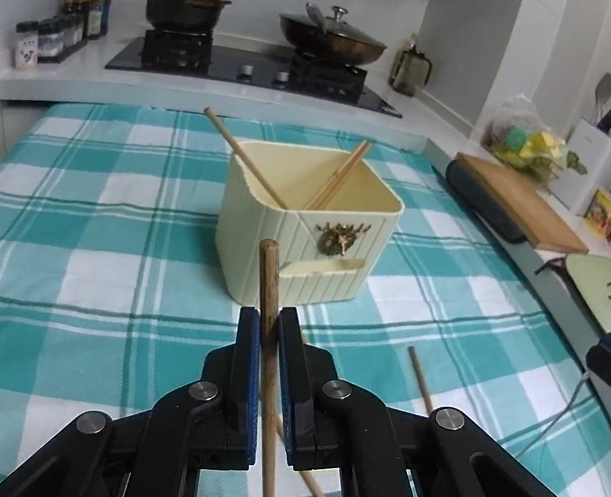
point <469, 5> range from camera (centimeters)	90.1
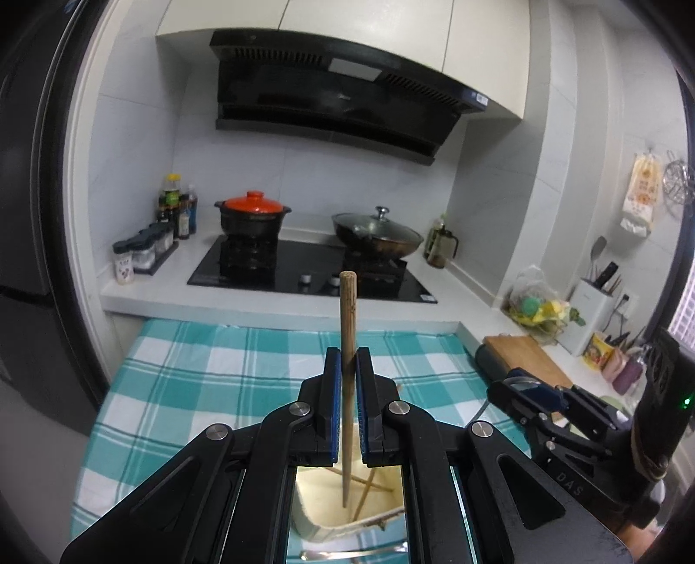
point <361, 146> range from camera (centimeters)	93.6
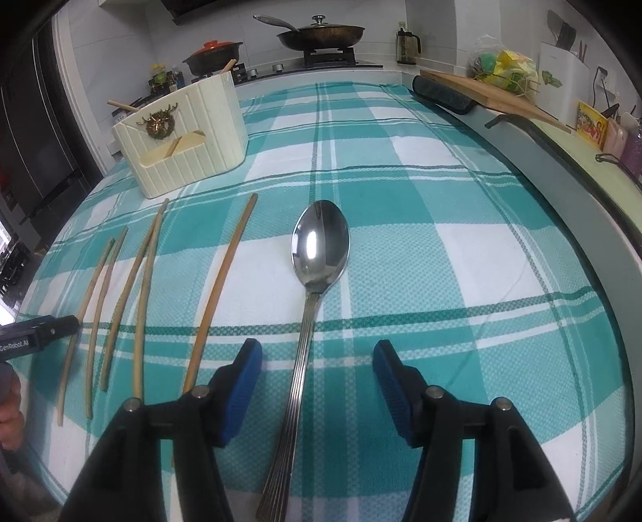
point <482, 192> range from camera (centimeters)	19.4
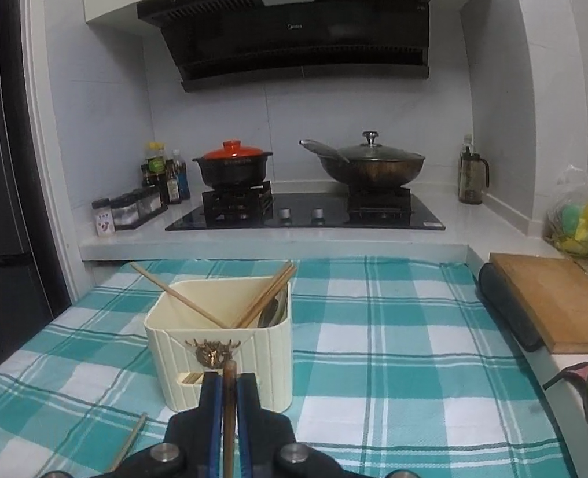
point <2, 65> range from camera (centimeters)	65.0
